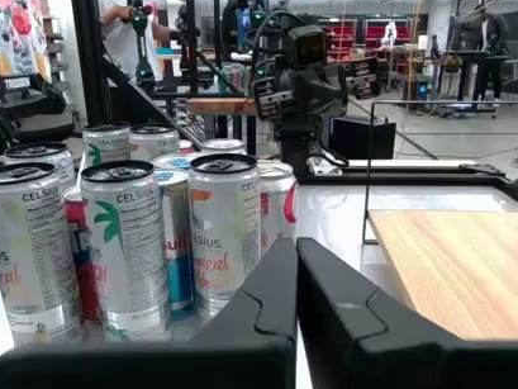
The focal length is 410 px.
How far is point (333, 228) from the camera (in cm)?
57.8
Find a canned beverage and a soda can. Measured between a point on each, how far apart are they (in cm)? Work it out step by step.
Canned beverage: at (19, 195), depth ≈ 28.7 cm
Soda can: at (224, 175), depth ≈ 31.2 cm
Gap across the image ≈ 14.3 cm
Depth gap = 31.2 - 28.7 = 2.5 cm
Total distance = √(gap across the image² + depth gap²) = √(14.3² + 2.5²) = 14.5 cm
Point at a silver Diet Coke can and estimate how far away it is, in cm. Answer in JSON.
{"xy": [277, 181], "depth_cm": 40.2}
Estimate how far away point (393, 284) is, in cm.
43.7
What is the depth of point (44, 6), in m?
3.054
